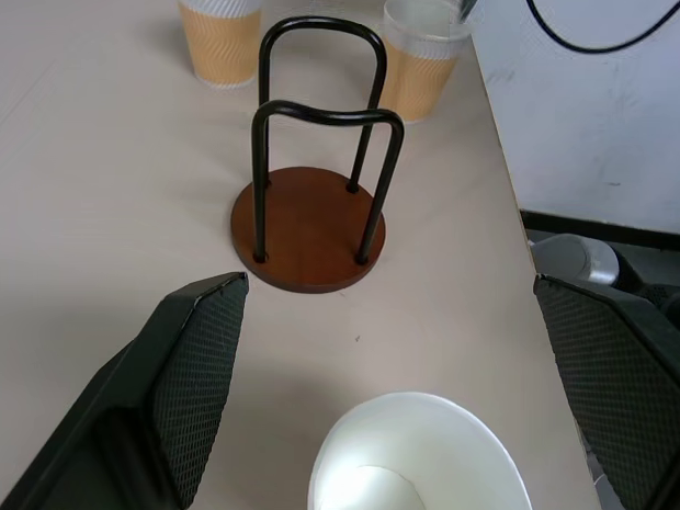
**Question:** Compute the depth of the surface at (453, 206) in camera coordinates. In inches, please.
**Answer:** Around 13.2 in.

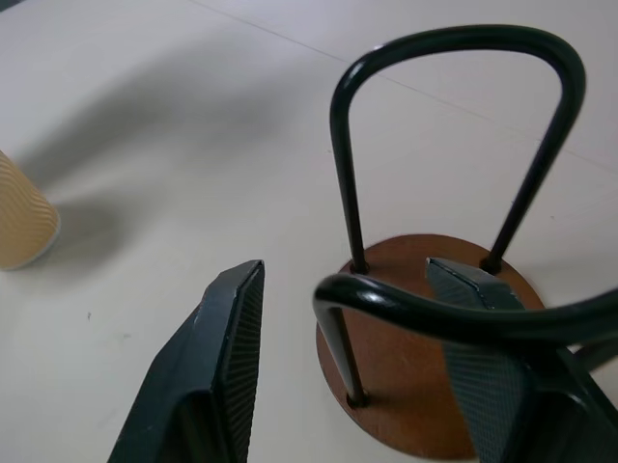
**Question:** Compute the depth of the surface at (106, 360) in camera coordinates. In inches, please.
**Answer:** Around 8.1 in.

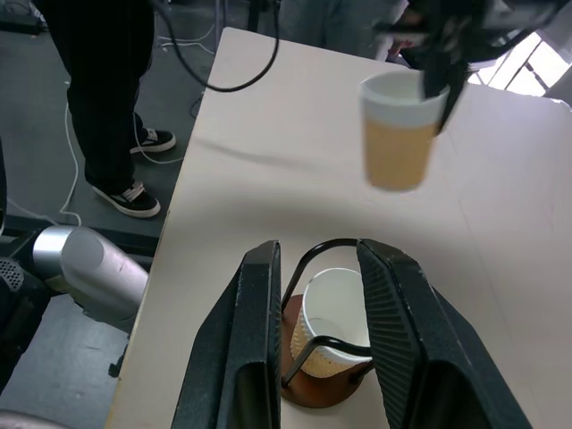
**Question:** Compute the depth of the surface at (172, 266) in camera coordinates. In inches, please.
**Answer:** Around 14.0 in.

